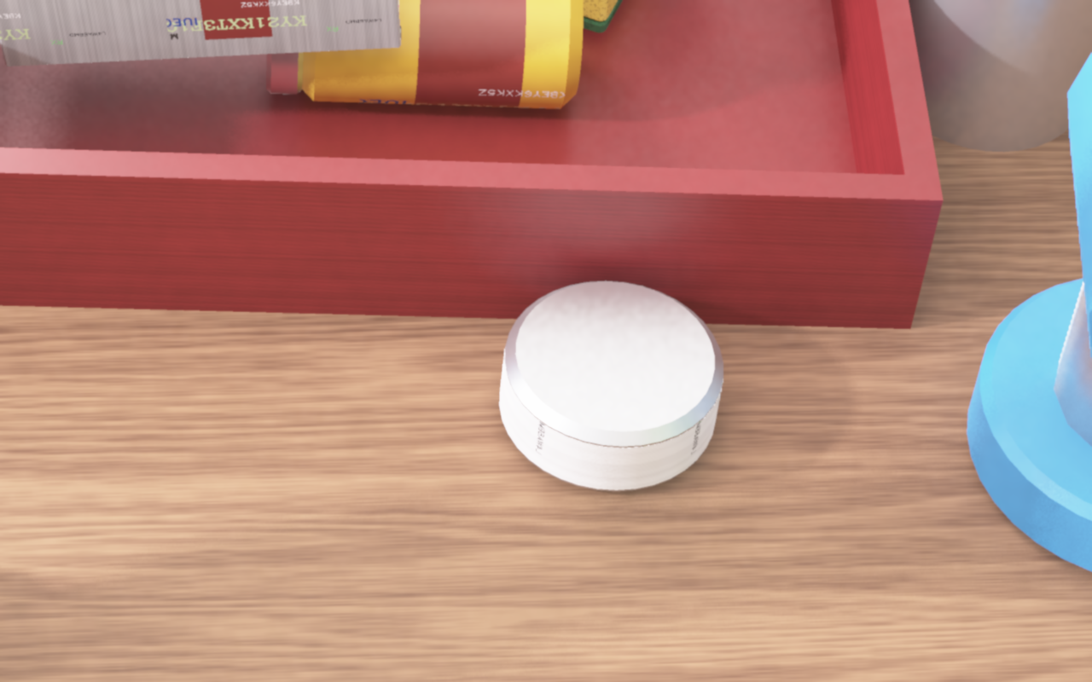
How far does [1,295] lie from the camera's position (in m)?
1.245

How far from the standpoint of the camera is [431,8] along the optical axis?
1.295 meters

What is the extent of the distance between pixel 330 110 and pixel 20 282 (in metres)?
0.167

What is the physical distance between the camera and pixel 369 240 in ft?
4.038

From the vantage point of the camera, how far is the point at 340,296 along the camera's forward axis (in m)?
1.254

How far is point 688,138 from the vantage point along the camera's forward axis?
1342mm

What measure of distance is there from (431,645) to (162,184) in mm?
206

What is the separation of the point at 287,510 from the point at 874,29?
0.323m

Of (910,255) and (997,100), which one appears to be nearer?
(910,255)

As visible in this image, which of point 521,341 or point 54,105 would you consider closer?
point 521,341

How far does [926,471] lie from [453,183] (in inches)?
8.52

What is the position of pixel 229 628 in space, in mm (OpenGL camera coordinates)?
(-116, -105, -1154)

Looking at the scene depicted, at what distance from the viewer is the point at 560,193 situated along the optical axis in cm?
121.5

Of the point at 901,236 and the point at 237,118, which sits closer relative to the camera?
the point at 901,236

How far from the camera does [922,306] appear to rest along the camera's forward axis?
4.237 ft

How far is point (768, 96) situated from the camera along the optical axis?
136.3cm

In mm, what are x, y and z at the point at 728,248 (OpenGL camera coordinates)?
(72, 36, -1242)

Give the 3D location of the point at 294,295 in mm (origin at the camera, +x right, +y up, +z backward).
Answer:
(-100, 18, -1252)

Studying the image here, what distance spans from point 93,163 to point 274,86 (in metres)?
0.130

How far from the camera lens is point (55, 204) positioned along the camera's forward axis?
3.965 feet

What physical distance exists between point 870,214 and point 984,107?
13.2 cm
